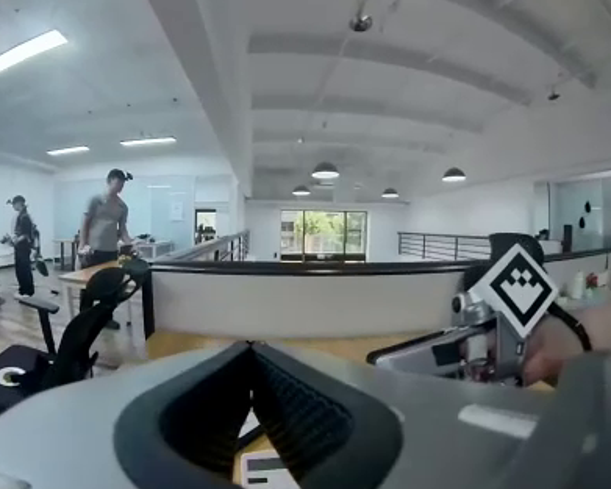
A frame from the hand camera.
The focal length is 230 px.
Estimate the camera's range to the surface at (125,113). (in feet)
12.8 ft
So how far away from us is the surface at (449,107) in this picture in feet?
15.4 ft
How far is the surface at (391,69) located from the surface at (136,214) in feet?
21.2 ft
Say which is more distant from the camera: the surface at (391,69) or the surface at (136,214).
the surface at (136,214)
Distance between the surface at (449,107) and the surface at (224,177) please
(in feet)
18.5 ft
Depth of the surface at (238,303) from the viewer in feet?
2.8 ft
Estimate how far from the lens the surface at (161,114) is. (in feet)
14.0 ft
